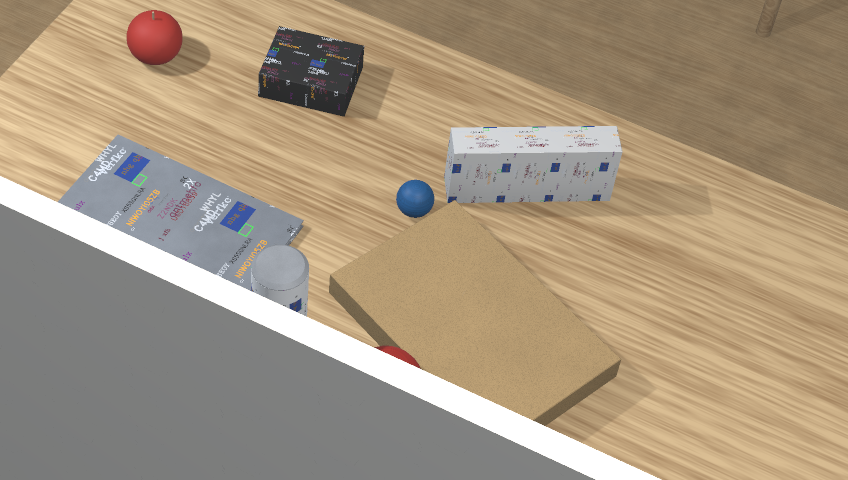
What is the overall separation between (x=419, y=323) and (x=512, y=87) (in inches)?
14.64

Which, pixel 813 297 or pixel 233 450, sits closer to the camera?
pixel 233 450

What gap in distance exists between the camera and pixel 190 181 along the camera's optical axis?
1785mm

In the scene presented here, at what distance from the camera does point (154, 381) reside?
1.23m

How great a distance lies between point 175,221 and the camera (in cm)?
175.0

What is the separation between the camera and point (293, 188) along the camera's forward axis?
1.80 m

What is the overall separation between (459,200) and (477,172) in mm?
47

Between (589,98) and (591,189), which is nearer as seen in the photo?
(591,189)

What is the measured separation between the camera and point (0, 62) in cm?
295.8

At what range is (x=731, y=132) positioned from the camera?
2993 millimetres

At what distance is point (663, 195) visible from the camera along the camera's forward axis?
6.033 feet

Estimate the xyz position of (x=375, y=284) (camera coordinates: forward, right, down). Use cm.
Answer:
(169.4, -4.8, 4.4)

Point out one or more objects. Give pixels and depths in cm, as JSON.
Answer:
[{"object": "ball", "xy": [415, 198], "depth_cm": 176.2}]

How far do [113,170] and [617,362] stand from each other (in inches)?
22.05

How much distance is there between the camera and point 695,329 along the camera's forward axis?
1.73m

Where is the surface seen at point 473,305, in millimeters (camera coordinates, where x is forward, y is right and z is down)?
(1688, 49, 65)

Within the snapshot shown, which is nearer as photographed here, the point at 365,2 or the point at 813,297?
the point at 813,297

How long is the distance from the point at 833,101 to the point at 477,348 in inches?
63.01
